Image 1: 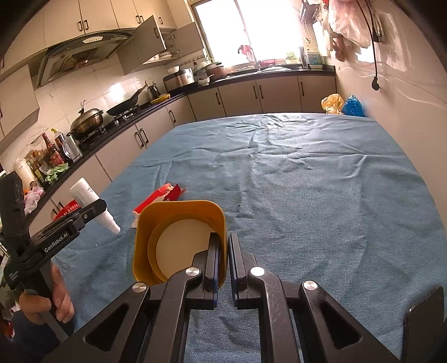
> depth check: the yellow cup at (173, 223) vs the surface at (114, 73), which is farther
The surface at (114, 73)
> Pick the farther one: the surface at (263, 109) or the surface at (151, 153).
The surface at (263, 109)
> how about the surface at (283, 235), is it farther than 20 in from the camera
No
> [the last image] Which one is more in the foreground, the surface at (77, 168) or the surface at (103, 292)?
The surface at (103, 292)
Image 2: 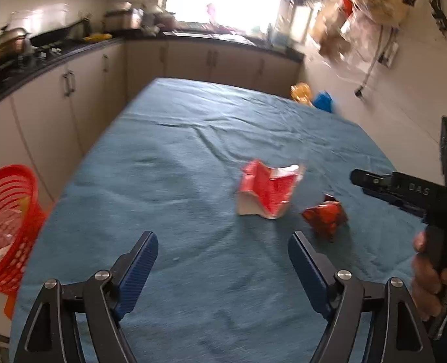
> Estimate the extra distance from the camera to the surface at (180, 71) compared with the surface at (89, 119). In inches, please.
Around 14.3 in
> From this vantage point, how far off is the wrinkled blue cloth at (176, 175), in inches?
Around 9.5 in
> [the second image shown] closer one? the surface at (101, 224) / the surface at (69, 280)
The surface at (69, 280)
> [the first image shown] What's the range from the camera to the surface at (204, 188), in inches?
Around 10.6 in
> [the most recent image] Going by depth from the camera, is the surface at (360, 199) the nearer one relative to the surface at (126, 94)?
Yes
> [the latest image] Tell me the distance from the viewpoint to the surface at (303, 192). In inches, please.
Around 10.5 in
